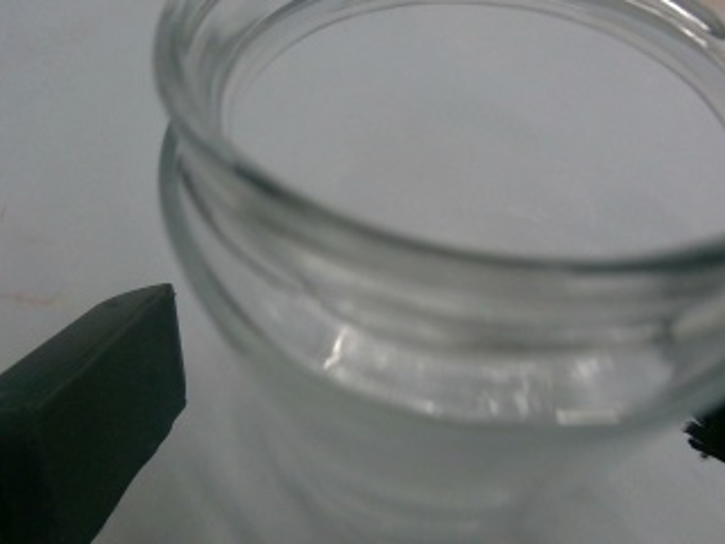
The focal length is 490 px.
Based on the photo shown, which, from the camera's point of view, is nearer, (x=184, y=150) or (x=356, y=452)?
(x=356, y=452)

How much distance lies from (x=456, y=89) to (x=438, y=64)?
0.84 inches

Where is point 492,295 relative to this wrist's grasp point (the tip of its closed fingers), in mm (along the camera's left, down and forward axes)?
(-31, 2, 54)

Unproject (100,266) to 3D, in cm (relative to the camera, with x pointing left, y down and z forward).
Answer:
(8.7, -0.2, 16.6)

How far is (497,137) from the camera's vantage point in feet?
0.692

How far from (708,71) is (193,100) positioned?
9.95 inches

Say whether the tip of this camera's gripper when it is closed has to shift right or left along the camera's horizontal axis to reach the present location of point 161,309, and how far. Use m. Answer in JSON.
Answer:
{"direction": "left", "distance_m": 0.044}

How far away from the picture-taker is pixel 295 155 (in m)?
0.206

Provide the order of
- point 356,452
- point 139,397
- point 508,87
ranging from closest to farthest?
point 139,397, point 356,452, point 508,87

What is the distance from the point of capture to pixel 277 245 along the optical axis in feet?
0.593

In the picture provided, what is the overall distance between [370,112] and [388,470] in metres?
0.161

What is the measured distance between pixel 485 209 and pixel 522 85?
3.35 inches

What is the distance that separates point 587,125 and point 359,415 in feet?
0.558

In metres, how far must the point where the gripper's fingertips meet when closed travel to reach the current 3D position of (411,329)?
0.051

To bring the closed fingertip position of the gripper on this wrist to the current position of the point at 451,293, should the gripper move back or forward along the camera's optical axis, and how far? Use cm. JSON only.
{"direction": "forward", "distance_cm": 5.5}

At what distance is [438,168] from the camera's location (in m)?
0.200

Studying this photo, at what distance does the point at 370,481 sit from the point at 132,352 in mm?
75

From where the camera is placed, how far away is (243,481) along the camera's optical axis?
0.126m

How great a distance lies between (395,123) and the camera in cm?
21.7

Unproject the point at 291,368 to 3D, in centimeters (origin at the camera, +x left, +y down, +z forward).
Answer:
(2.0, 2.7, 13.9)

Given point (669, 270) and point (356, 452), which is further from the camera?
point (669, 270)

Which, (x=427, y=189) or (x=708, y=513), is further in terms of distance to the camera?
(x=427, y=189)

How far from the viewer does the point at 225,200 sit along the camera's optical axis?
190 mm

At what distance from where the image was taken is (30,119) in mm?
211

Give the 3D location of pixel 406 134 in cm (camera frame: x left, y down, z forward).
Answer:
(-1.9, -5.9, 21.3)

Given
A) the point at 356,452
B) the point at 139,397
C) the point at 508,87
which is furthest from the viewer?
the point at 508,87

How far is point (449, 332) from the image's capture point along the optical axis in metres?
0.160
